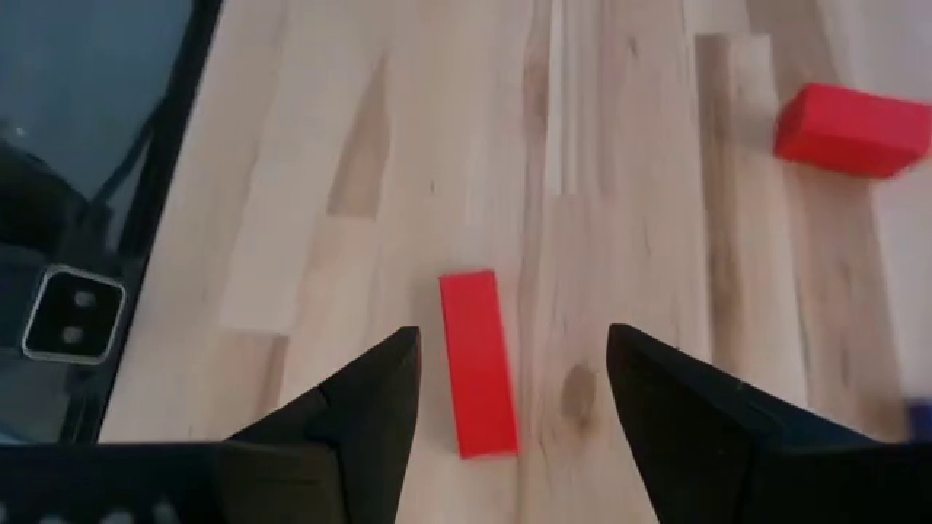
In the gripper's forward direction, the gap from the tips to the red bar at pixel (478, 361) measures 104 millimetres.
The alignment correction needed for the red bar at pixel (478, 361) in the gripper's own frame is 9 millimetres left and 71 millimetres down.
